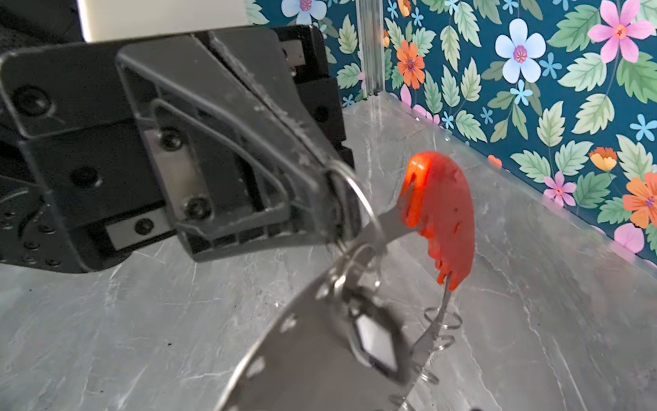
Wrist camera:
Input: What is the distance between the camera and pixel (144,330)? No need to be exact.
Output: The camera is 53 centimetres from pixel (144,330).
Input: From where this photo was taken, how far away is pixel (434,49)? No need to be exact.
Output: 69 centimetres, roughly.
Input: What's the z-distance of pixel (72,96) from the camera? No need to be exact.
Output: Maybe 13 centimetres.
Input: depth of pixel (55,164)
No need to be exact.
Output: About 14 centimetres from the camera.
